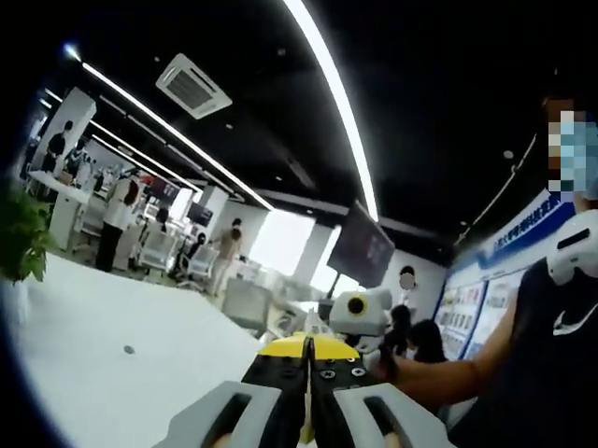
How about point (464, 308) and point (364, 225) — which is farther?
point (464, 308)

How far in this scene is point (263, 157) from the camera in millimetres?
3414

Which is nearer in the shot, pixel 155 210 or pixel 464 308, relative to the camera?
pixel 464 308

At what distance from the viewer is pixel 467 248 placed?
2.743m

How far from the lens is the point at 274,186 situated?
15.664ft

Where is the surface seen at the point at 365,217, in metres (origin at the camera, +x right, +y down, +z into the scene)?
(0.299, -0.144, 1.019)

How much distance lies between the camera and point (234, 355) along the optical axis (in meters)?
0.696

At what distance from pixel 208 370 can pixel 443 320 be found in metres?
3.784

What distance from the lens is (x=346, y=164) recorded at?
285.9cm

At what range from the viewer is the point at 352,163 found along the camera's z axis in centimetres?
276.7

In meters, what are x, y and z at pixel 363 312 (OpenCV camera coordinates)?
(0.068, 0.085, 0.232)

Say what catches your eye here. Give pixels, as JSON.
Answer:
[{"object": "white tabletop", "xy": [141, 364]}]

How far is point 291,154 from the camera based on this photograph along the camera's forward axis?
3.053 meters

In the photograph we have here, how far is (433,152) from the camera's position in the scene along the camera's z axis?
1733 mm

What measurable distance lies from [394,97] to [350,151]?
3.975ft

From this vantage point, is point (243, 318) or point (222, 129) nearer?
point (243, 318)

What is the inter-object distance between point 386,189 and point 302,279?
315.0 centimetres

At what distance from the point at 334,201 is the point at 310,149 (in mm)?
1856
